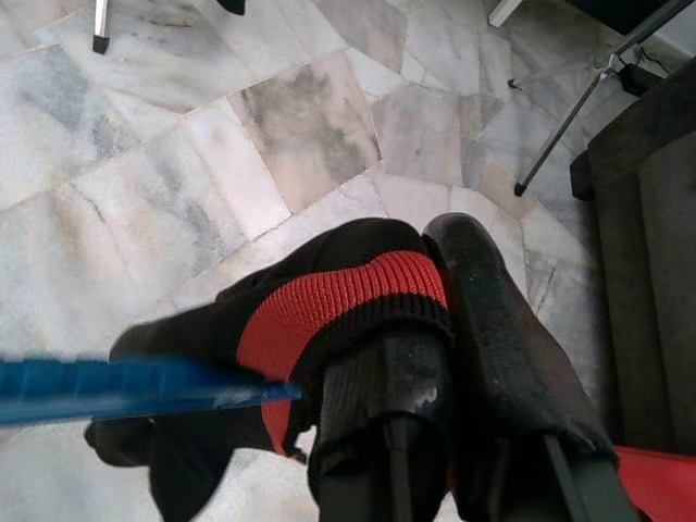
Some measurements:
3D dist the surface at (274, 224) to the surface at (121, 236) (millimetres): 286
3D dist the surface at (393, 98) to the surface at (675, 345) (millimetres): 852
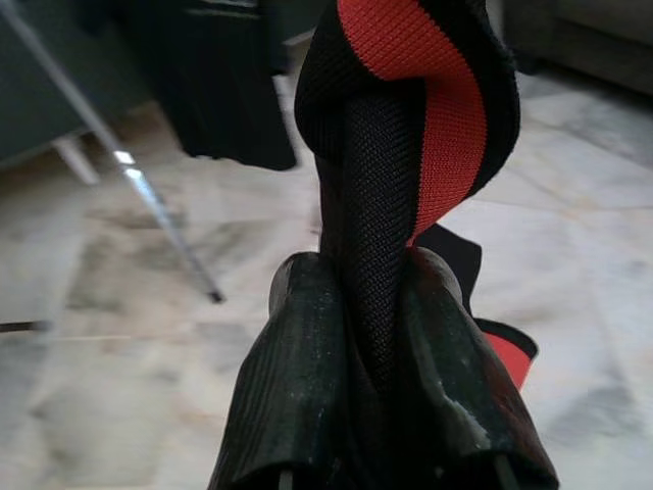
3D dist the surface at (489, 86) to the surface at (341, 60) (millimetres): 24
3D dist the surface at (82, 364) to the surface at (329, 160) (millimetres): 1009
